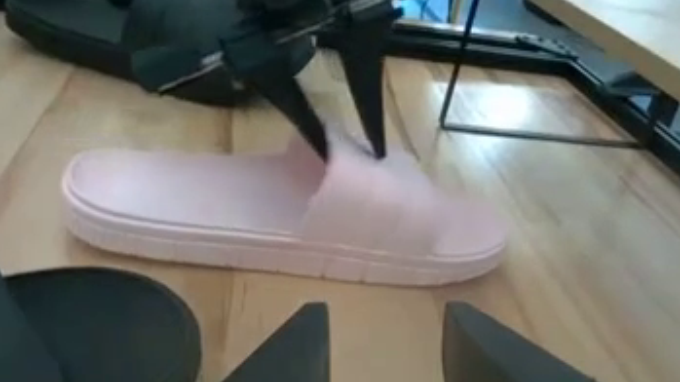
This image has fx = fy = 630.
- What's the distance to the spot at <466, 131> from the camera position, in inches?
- 22.3 in
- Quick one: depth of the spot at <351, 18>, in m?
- 0.325 m
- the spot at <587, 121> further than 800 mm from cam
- No
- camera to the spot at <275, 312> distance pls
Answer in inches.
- 12.4 in
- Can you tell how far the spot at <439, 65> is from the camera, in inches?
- 28.6 in
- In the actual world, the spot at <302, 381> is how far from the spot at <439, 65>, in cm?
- 68.4 cm
